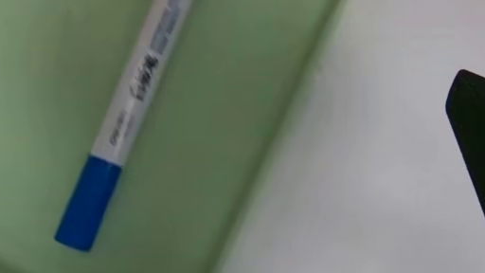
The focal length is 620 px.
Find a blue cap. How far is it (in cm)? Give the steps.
Pixel: (98, 176)
Edges: (71, 246), (105, 161)
Span in the image = sqrt((105 - 71)^2 + (246 - 161)^2) = 92 px
Actual span: about 3.8 cm
Depth = focal length * actual span / span in the image = 620 * 3.8 / 92 = 25.6 cm
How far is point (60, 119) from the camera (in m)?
0.273
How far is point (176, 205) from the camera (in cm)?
26.1
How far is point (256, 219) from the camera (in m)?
0.257
